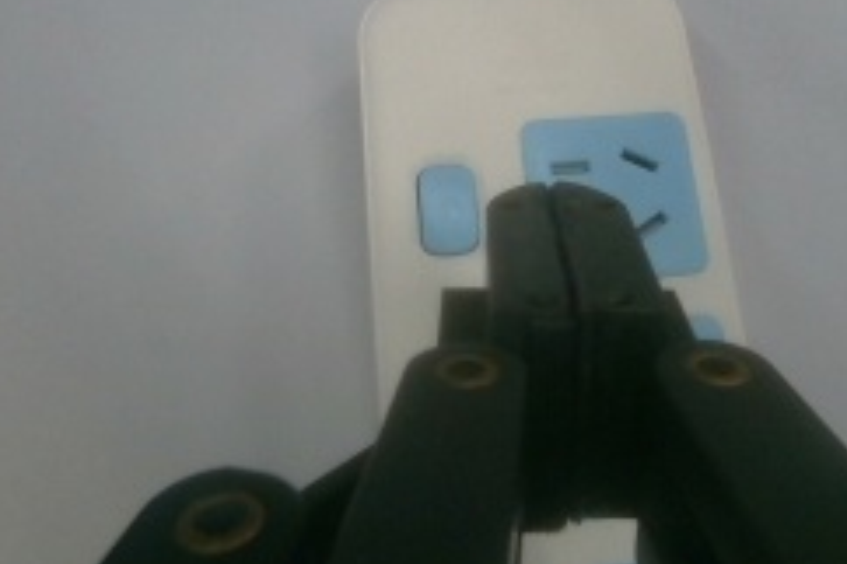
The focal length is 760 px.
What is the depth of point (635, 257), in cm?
9.3
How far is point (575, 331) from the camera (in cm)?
8.3
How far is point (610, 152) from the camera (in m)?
0.154
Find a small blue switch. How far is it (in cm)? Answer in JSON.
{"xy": [442, 208], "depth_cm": 14.9}
